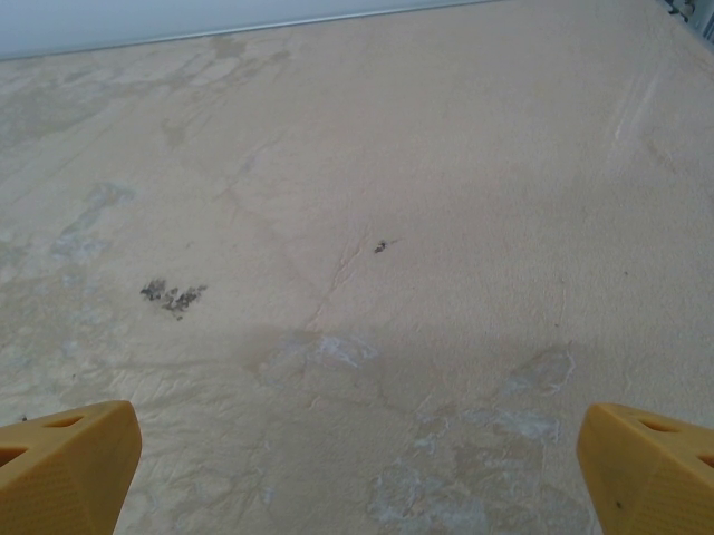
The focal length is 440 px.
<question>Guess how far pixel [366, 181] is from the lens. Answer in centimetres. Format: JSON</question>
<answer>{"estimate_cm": 23.7}</answer>
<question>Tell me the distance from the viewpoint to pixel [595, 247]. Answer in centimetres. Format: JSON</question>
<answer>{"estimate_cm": 19.5}</answer>
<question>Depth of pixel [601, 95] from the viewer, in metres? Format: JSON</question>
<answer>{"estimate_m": 0.264}</answer>
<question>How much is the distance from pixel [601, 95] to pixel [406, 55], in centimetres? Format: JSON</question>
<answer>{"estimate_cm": 13.3}</answer>
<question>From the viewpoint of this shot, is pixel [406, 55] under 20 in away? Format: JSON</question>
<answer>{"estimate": true}</answer>
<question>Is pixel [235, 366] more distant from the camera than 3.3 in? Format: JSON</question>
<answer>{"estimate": true}</answer>
